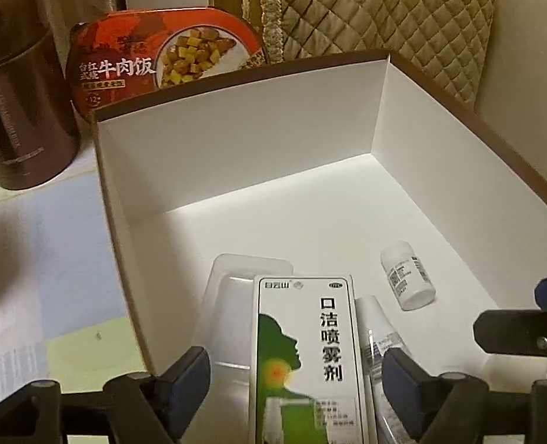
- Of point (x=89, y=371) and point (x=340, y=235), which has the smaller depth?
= point (x=89, y=371)
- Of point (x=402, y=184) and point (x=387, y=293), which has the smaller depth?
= point (x=387, y=293)
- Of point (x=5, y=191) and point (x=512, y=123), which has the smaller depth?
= point (x=5, y=191)
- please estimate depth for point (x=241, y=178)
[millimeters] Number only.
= 375
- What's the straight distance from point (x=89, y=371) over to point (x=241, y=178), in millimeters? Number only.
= 200
